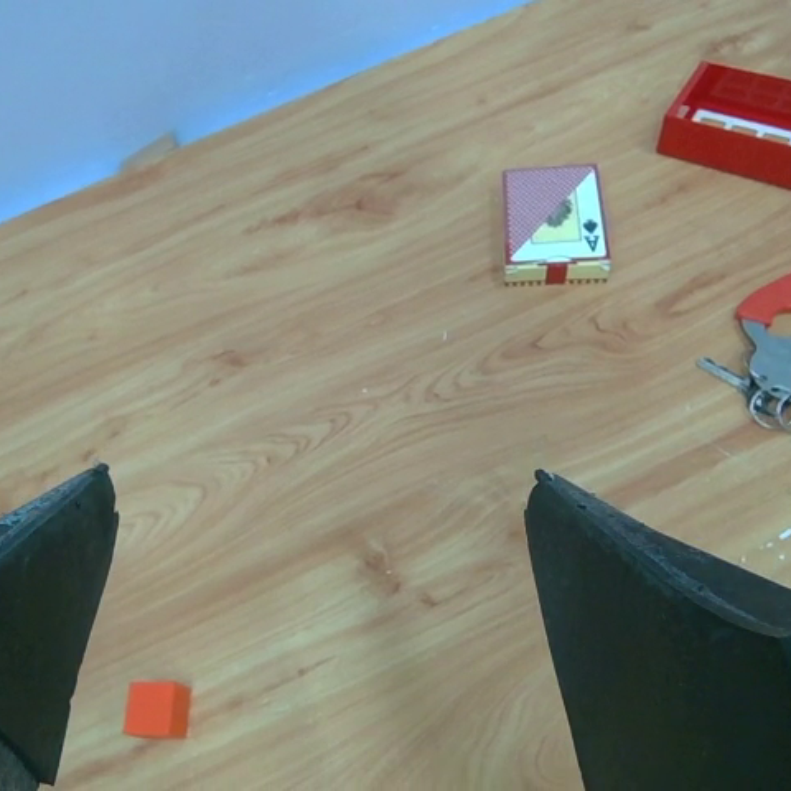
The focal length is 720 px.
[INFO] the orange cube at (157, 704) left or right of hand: left
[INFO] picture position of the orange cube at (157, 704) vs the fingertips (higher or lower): lower
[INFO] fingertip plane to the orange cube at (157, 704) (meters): 0.026
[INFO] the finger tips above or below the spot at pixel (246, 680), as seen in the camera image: above
